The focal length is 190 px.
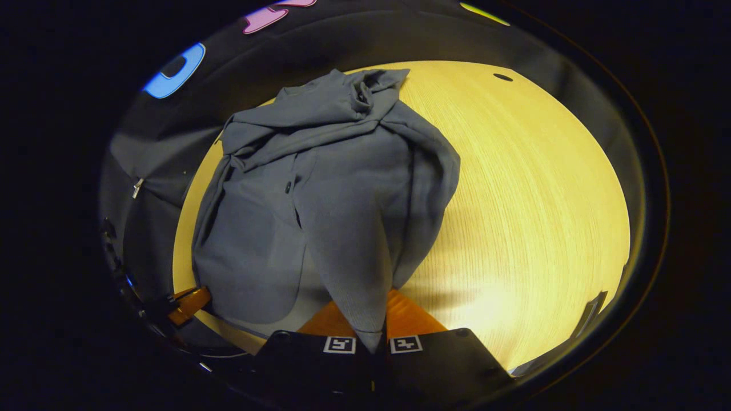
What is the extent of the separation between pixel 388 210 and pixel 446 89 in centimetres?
29.6

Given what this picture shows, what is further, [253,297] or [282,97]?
[282,97]

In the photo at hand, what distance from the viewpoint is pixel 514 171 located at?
15.2cm

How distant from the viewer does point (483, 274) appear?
12.6 cm

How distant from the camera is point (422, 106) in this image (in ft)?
0.774

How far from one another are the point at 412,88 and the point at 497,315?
15.81 inches

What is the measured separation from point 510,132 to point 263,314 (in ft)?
1.280

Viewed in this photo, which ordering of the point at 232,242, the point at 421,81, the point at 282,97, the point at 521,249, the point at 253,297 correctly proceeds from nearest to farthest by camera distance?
1. the point at 521,249
2. the point at 253,297
3. the point at 232,242
4. the point at 421,81
5. the point at 282,97

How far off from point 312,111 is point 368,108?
8.2 cm

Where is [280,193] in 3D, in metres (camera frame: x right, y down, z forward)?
(-0.088, -0.020, 0.173)

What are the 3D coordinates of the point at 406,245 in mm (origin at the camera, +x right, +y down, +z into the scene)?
(32, 32, 143)

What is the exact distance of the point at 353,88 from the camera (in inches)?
7.83

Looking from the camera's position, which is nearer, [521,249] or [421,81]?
[521,249]

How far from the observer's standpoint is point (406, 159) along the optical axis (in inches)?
6.98

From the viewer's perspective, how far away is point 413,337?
0.064 m

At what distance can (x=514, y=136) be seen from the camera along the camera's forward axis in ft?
0.547

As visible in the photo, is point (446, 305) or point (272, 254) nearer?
point (446, 305)

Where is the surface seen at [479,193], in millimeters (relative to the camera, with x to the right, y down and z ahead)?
(111, -18, 157)

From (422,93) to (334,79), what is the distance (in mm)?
263

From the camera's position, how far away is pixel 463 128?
0.644 feet

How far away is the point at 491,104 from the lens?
20.1cm

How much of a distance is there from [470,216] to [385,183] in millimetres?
88

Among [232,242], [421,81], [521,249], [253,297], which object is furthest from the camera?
[421,81]
